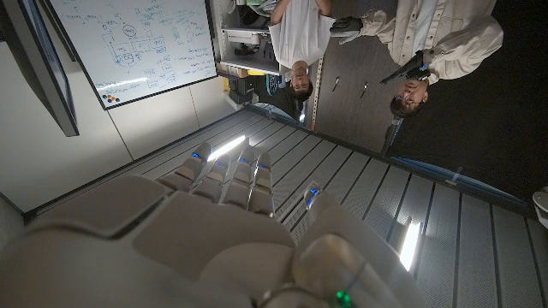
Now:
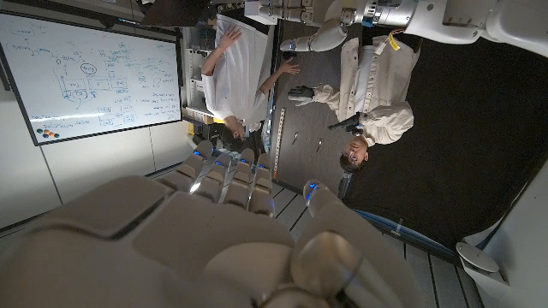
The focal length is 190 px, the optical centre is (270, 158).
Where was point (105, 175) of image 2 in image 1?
[160, 134]
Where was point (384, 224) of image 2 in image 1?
[437, 173]
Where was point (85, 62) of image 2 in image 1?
[125, 24]
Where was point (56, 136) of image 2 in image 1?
[117, 100]
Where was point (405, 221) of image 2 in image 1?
[465, 169]
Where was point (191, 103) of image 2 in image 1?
[224, 56]
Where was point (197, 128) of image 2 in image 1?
[232, 83]
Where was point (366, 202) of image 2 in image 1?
[417, 150]
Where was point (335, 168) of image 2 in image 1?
[382, 114]
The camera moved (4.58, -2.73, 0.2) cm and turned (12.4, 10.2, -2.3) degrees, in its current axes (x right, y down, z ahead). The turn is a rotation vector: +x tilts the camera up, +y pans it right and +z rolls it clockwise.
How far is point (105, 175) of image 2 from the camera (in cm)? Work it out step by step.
Same point in image 1: (160, 134)
Lens distortion: small
Without the rotation = (160, 134) rotated by (-12.4, -10.2, 2.3) degrees = (110, 169)
Parallax in y = 169 - 175 = -6 px, too small to triangulate
Depth by eye ≈ 191.9 cm
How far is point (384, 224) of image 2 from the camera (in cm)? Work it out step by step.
Same point in image 1: (437, 173)
Lens distortion: small
Without the rotation = (437, 173) rotated by (-12.4, -10.2, 2.3) degrees = (389, 217)
Parallax in y = 217 - 224 = -7 px, too small to triangulate
Depth by eye ≈ 185.7 cm
